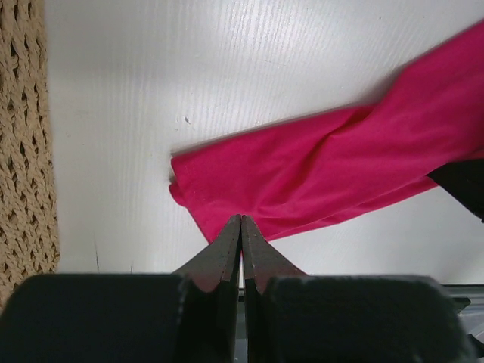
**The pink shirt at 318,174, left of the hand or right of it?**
Right.

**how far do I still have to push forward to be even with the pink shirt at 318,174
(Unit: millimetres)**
129 millimetres.

